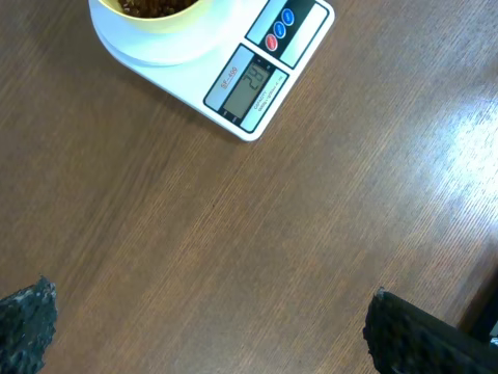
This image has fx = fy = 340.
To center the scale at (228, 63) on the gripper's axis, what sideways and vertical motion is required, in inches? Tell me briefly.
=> Shift 0.5 inches to the right and 1.5 inches up.
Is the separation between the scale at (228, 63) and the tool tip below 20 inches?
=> Yep
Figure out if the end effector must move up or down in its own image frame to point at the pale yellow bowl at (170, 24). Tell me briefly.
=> Up.
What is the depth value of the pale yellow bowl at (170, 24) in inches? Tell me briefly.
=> 11.0 inches from the camera.
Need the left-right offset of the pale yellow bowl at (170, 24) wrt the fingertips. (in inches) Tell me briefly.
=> It comes to 1.5 inches to the left.
